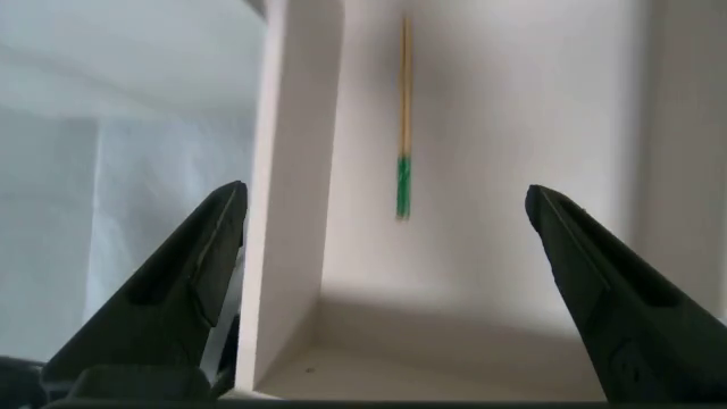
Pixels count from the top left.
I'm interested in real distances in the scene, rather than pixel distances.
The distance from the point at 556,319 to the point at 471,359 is 0.095 m.
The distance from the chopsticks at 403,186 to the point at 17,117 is 0.882 m.
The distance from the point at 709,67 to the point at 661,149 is 0.069 m.
